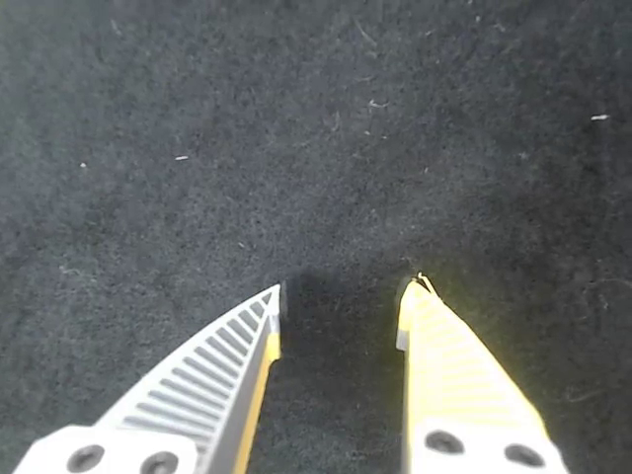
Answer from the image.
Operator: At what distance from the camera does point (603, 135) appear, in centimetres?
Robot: 12.2 cm from the camera.
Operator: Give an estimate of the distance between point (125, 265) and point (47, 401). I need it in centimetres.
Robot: I get 4.8 cm.
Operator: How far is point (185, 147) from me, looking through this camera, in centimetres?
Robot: 12.1 cm.
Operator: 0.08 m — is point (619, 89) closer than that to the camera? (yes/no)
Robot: no
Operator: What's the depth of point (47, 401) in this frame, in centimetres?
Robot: That's 13.1 cm.
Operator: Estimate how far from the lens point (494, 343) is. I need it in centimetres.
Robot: Approximately 13.1 cm.
